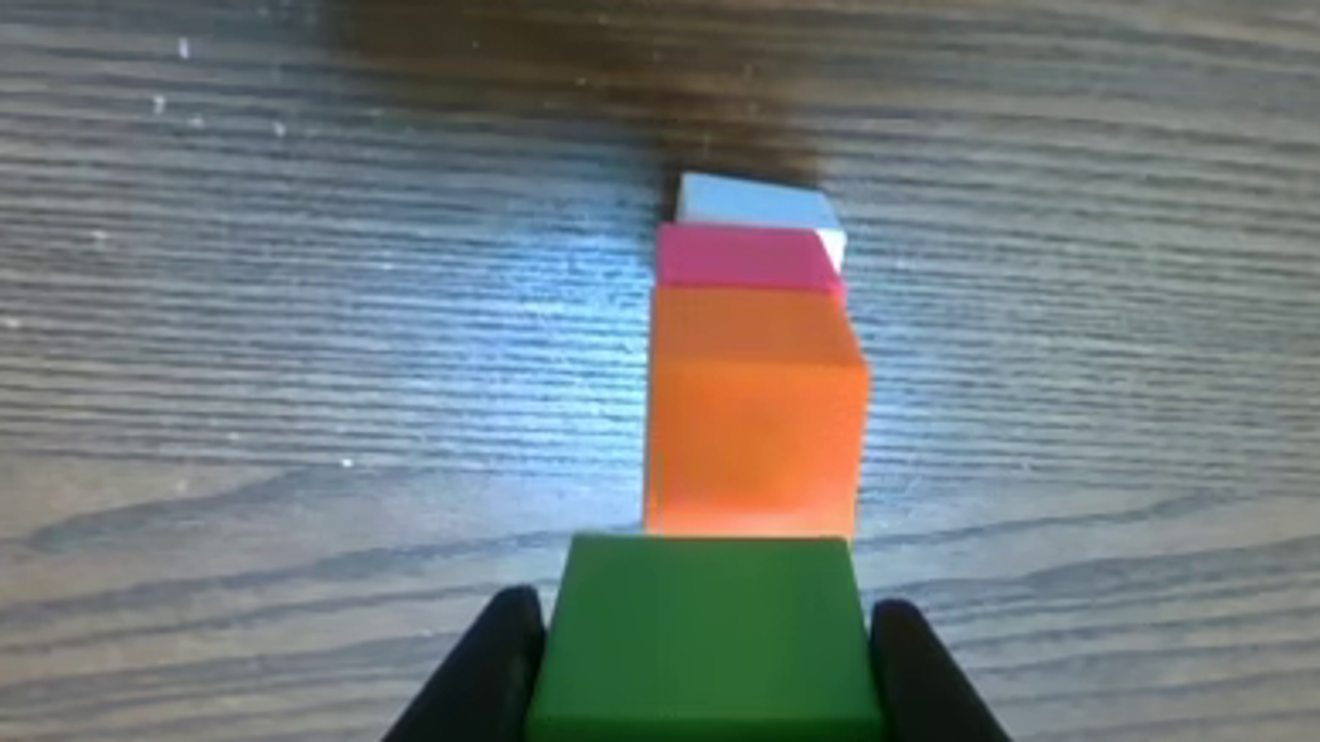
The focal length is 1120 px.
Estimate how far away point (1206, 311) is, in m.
0.212
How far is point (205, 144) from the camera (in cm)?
19.2
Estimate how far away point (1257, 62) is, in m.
0.196
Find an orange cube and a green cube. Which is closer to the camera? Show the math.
Orange cube: at (760, 372), depth ≈ 12.3 cm
Green cube: at (705, 726), depth ≈ 7.7 cm
Comparison: 7.7 < 12.3
Answer: green cube
